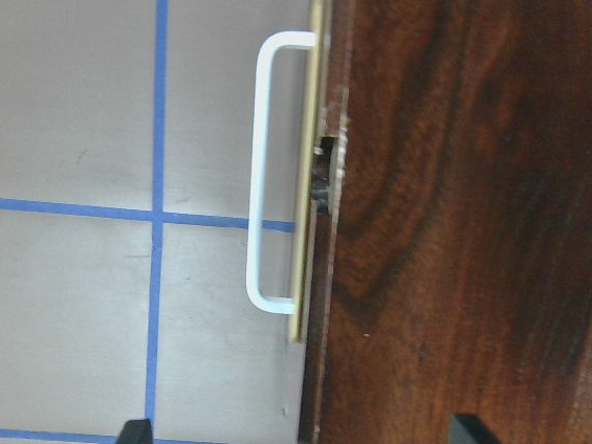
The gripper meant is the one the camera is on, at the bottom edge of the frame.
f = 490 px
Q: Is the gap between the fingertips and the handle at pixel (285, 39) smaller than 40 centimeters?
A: Yes
